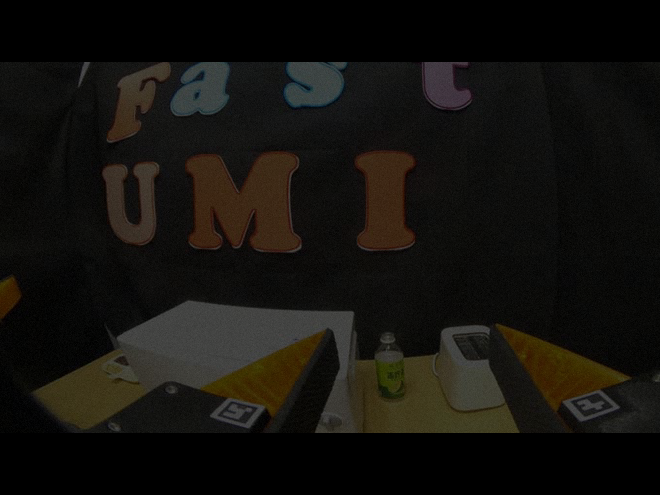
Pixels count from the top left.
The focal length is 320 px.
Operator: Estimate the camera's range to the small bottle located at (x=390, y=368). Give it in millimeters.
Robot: Roughly 604 mm from the viewpoint.
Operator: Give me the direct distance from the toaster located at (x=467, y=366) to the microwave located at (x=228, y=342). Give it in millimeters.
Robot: That's roughly 434 mm.
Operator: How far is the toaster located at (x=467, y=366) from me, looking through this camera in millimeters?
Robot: 511 mm.
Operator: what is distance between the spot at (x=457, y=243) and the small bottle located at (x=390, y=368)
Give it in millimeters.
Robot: My estimate is 456 mm.
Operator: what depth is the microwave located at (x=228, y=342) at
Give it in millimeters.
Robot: It's 534 mm away.
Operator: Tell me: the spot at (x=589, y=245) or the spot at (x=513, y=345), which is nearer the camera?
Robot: Looks like the spot at (x=513, y=345).
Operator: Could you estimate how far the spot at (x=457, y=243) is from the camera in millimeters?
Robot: Roughly 840 mm from the viewpoint.
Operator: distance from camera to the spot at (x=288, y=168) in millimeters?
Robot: Roughly 833 mm.
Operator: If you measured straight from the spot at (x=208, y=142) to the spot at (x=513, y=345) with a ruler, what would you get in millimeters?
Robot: approx 950 mm
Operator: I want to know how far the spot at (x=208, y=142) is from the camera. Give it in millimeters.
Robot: The camera is 854 mm from the spot at (x=208, y=142).
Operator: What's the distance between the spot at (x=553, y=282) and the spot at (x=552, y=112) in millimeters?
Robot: They're about 678 mm apart.
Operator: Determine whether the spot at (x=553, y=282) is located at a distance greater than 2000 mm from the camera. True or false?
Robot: False.
